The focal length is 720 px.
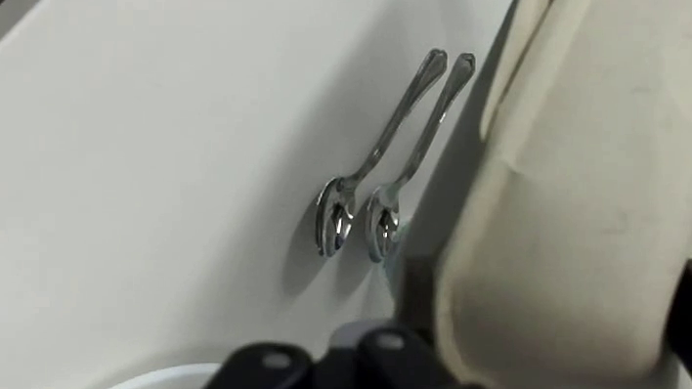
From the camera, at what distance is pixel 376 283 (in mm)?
479

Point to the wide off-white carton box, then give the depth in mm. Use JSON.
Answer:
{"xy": [629, 95], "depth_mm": 150}

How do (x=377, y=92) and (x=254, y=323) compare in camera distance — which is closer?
(x=254, y=323)

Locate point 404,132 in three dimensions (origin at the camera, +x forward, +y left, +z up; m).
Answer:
(0.473, -0.039, 0.041)

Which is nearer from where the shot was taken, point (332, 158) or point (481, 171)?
point (481, 171)

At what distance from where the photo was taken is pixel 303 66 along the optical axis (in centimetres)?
40.6

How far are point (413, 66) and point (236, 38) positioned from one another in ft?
0.45

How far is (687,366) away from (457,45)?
377mm

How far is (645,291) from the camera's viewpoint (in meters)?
0.14

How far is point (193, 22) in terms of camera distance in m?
0.36

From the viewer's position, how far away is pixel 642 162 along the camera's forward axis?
14.6 cm

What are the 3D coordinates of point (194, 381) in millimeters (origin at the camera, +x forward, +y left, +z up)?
(376, 78, -97)

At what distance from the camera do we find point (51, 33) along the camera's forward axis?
312 millimetres

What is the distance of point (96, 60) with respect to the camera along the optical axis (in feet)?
1.07

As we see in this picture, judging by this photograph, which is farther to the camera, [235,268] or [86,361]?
[235,268]

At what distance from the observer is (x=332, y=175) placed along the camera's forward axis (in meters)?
0.43

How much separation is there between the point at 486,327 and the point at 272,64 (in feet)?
0.90
